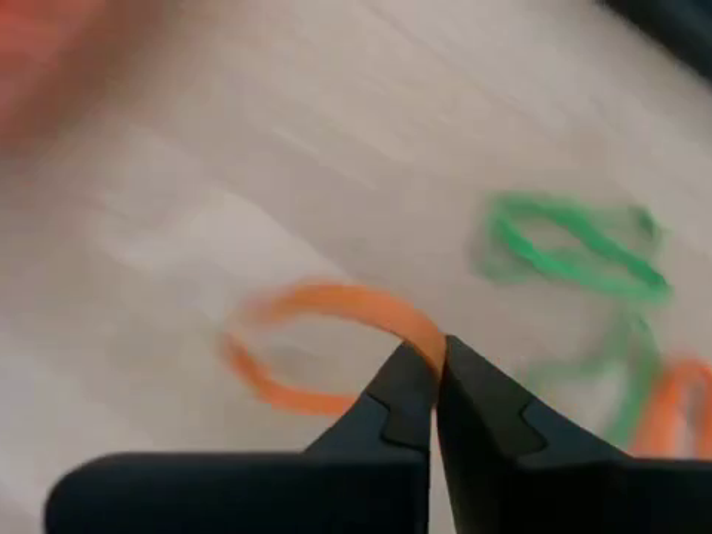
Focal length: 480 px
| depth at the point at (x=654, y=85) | 7.7 inches |
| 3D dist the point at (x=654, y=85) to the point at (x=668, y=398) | 5.2 inches |
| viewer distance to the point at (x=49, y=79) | 7.4 inches |
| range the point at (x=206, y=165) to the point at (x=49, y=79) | 2.5 inches |
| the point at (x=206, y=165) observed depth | 7.6 inches |
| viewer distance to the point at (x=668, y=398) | 7.2 inches |
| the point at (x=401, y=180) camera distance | 7.6 inches |
